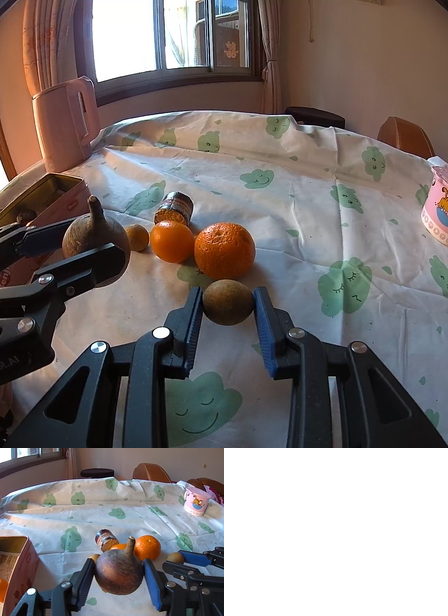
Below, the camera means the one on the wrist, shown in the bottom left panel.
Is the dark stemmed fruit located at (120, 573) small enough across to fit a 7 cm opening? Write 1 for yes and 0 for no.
1
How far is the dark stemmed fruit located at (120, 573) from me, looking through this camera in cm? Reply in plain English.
That's 9.7 cm.
